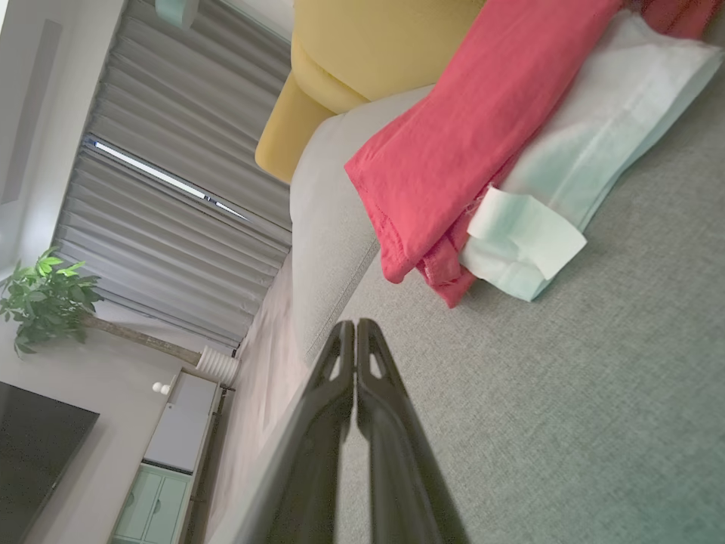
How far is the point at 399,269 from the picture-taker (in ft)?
0.70

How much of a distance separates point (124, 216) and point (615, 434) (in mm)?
4141

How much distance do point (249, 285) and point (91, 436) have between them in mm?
1919

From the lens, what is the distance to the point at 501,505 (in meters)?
0.15

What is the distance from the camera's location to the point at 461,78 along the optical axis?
0.734ft

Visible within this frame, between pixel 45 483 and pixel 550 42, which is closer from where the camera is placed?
pixel 550 42

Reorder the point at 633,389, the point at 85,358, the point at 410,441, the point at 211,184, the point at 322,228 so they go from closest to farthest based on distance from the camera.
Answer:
1. the point at 410,441
2. the point at 633,389
3. the point at 322,228
4. the point at 85,358
5. the point at 211,184

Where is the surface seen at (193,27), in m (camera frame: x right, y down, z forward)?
(-1.375, -1.989, 3.103)

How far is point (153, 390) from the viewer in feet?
9.80

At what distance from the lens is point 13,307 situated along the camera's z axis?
275.9 cm

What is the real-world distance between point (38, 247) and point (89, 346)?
115.9 centimetres

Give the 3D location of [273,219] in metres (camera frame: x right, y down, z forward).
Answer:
(-0.878, -0.515, 3.715)

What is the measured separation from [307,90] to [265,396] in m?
1.81

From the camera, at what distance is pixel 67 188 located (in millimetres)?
3275

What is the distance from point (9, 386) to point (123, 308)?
149.1 centimetres

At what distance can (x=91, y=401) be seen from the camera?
8.657ft

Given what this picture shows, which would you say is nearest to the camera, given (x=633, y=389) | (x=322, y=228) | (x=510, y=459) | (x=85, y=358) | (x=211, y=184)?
(x=633, y=389)

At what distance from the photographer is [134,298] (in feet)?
12.29

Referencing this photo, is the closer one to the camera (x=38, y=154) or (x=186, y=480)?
(x=186, y=480)

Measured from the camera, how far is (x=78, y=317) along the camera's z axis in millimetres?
3081

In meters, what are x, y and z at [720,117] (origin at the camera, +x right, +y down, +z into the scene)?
(0.141, -0.061, 0.148)

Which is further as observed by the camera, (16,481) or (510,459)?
(16,481)

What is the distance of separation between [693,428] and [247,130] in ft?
12.25
